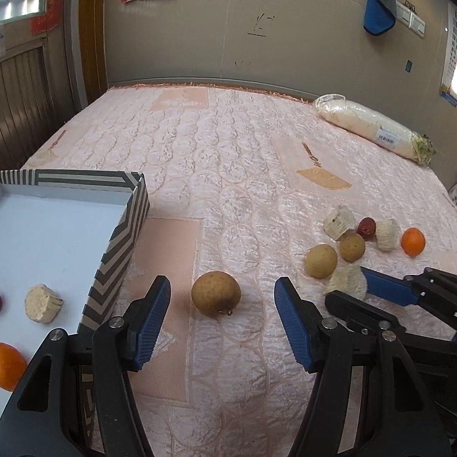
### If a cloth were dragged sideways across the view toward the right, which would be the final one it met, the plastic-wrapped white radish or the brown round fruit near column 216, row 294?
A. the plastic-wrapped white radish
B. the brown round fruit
A. the plastic-wrapped white radish

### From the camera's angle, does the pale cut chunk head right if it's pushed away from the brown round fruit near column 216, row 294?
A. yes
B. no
B. no

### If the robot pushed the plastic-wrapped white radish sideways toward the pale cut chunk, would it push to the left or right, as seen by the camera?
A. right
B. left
B. left

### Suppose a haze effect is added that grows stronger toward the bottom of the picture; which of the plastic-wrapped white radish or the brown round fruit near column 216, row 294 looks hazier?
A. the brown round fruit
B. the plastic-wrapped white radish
A. the brown round fruit

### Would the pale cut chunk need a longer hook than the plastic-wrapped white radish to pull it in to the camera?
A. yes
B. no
B. no

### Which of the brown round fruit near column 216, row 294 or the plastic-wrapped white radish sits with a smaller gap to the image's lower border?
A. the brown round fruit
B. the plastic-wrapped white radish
A. the brown round fruit

